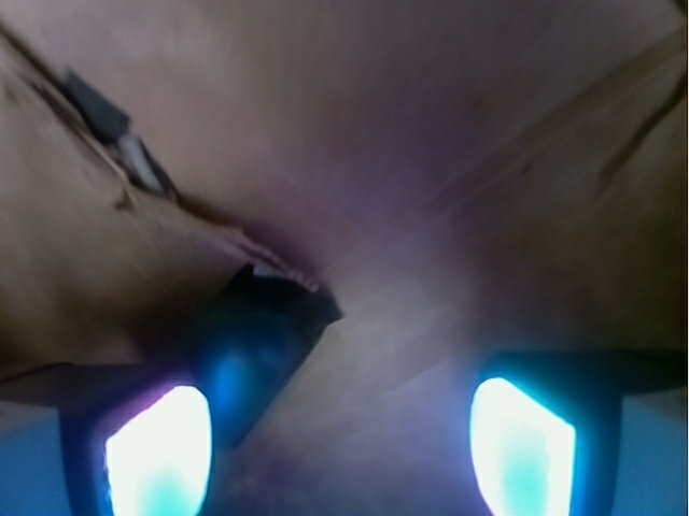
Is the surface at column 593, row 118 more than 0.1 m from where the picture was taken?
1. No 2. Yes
1.
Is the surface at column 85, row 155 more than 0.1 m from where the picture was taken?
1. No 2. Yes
1.
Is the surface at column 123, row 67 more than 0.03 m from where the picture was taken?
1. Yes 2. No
1.
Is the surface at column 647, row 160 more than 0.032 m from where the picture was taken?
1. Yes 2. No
1.
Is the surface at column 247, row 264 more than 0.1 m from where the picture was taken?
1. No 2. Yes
1.
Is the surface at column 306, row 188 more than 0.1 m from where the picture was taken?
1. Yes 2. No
2.
